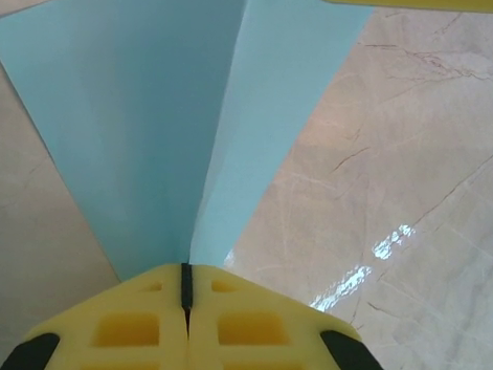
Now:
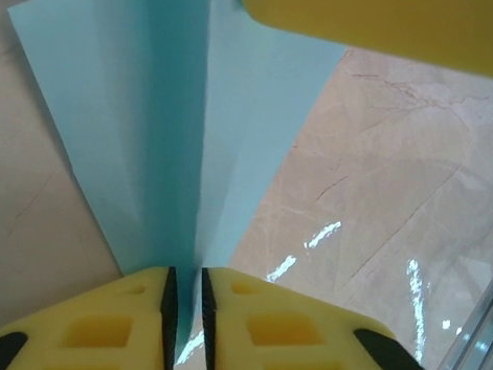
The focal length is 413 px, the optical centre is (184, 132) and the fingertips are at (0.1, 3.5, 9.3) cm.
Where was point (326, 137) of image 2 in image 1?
[340, 107]
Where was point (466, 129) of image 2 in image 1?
out of view
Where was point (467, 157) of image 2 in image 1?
out of view
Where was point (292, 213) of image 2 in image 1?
[308, 181]
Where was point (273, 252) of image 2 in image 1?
[289, 219]
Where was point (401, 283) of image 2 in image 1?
[445, 263]
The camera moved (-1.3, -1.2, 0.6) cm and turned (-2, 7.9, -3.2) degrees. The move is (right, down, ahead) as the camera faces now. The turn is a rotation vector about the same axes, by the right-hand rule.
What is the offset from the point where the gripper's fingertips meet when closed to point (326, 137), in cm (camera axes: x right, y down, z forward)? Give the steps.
Match in image 1: (340, 107)
Lens distortion: small
Without the rotation = (340, 107) rotated by (2, -7.9, 3.2) degrees = (280, 101)
Disparity in x = 280 - 326 = -46 px
Pixels from centre = 280 - 184 = 96 px
Depth = (focal length * move right - pixels from centre * move ahead) / disparity = (413 * (-1.3) - 96 * 0.6) / (-46) = (-536.9 - 57.6) / (-46) = -594.5 / (-46) = 12.9 cm
Right of the camera = (x - centre x) * depth / focal length = (326 - 184) * 12.9 / 413 = 4.4 cm
Down from the camera = (y - centre y) * depth / focal length = (137 - 132) * 12.9 / 413 = 0.2 cm
From the fingertips = (right, down, depth) - fingertips = (4.4, 0.2, 12.9) - (0.1, 3.5, 9.3) = (4.3, -3.3, 3.6) cm
Is that point where the fingertips would close? no
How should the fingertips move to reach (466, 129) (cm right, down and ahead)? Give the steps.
Match in image 1: out of view, so can't triangulate
Depth by eye: about 20.2 cm
Right of the camera: about 14.0 cm
Down from the camera: about -0.1 cm
From the fingertips = (right, down, depth) - fingertips = (14.0, -0.1, 20.2) - (0.1, 3.5, 9.3) = (13.9, -3.6, 10.9) cm
Is that point where the fingertips would close? no
